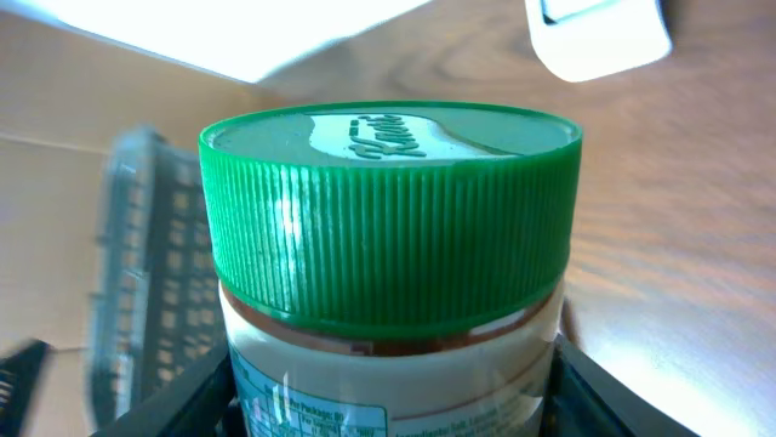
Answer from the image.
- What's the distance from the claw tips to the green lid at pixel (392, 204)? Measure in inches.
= 2.2
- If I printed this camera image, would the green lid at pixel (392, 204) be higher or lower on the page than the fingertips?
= higher
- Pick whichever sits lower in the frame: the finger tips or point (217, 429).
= point (217, 429)
